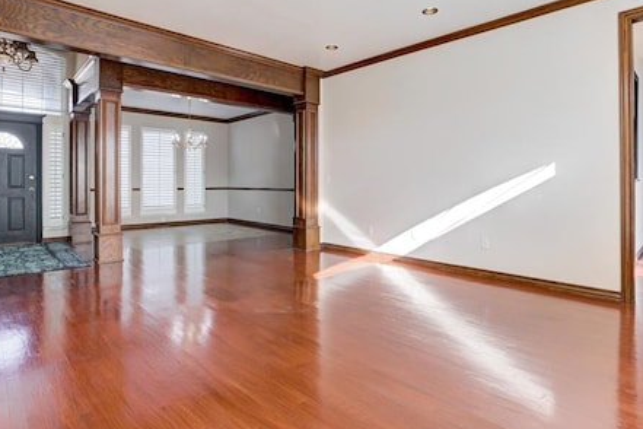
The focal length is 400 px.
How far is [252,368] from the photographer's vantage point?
2.32 m

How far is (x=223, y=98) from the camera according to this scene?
6.30 m

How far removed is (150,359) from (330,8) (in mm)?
3357

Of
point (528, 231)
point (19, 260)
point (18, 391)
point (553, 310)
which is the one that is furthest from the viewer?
point (19, 260)

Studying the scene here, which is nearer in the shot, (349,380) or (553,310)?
(349,380)

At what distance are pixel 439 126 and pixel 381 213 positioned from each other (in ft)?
4.62

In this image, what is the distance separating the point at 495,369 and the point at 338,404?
95 cm

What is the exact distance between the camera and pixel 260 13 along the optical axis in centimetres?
384

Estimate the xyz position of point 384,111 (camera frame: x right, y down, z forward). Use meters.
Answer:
(0.84, -1.41, 5.32)

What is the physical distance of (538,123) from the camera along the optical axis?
394cm

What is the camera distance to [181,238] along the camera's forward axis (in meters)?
7.43

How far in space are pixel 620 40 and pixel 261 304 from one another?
3.84 metres

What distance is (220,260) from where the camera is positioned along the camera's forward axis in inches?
212

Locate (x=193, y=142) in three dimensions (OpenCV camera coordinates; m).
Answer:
(-2.66, -1.51, 8.07)

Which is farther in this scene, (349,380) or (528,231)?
(528,231)

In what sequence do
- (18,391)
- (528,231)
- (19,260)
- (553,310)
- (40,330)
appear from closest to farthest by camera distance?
(18,391) → (40,330) → (553,310) → (528,231) → (19,260)

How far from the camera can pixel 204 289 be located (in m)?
3.95

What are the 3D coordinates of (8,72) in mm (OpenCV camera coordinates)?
(-4929, -2240, 5949)

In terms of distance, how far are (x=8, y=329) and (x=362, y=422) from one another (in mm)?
2636

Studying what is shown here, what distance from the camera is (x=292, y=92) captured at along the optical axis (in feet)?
19.0

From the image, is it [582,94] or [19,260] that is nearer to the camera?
[582,94]

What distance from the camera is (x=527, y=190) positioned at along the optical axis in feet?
13.4

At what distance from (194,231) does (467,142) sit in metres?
6.06
